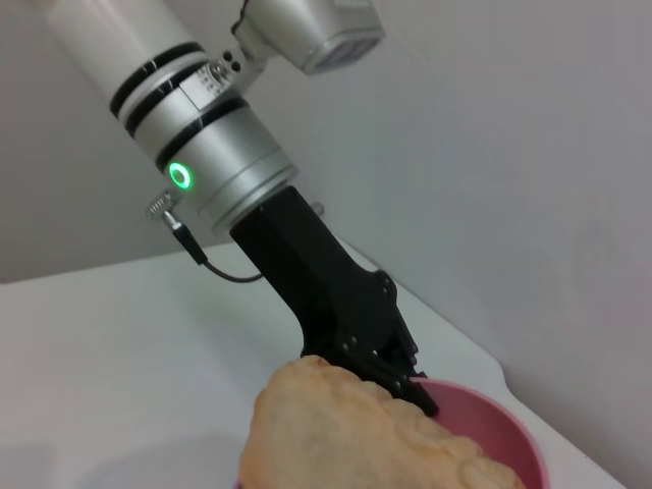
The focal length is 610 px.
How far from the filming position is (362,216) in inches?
29.97

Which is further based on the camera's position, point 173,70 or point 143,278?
point 143,278

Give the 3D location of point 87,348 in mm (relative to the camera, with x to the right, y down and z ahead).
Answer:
(-230, 97, 580)

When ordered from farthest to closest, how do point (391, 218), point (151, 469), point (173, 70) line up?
point (391, 218), point (151, 469), point (173, 70)

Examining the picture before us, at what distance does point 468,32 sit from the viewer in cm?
51.6

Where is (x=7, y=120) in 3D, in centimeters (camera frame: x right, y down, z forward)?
(-51.1, -19.6, 97.8)

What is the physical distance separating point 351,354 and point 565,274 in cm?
24.1

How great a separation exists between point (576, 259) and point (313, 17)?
0.281m

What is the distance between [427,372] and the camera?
1.829 ft

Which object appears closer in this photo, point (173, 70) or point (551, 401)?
point (173, 70)

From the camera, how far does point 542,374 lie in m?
0.533

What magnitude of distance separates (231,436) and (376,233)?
338mm

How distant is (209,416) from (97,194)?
0.702 metres

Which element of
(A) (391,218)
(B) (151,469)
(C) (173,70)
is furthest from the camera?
(A) (391,218)

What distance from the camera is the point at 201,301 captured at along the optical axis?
66.3 centimetres

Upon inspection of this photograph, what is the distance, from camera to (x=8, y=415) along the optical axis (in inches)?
19.42

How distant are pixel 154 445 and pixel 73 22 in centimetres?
29.9

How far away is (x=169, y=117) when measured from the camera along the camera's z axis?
1.053 ft

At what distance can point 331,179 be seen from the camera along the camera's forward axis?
0.802 metres

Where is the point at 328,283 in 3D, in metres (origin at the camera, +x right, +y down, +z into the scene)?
(-0.003, 0.021, 0.339)

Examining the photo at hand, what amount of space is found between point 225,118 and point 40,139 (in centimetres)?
80.1

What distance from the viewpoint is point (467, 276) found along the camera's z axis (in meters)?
0.599

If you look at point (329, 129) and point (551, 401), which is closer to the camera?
point (551, 401)
